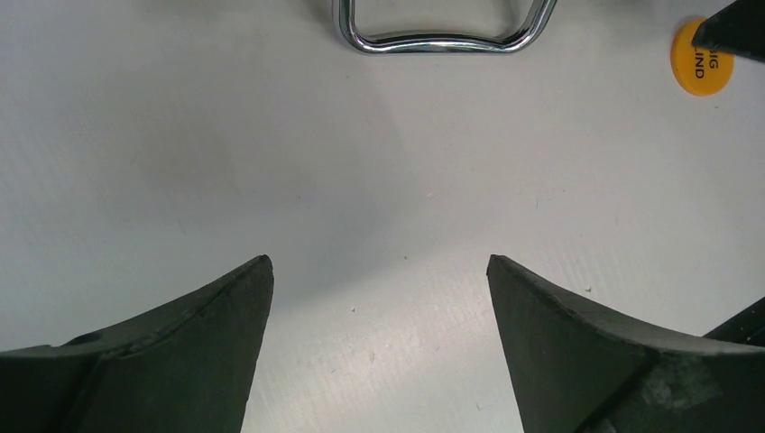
To grab the chrome handle, do I steer left or right?

Right

How far is the chrome handle in front of your fingers, counting only the gripper's forward direction? Measure in centimetres. Round it.

12 cm

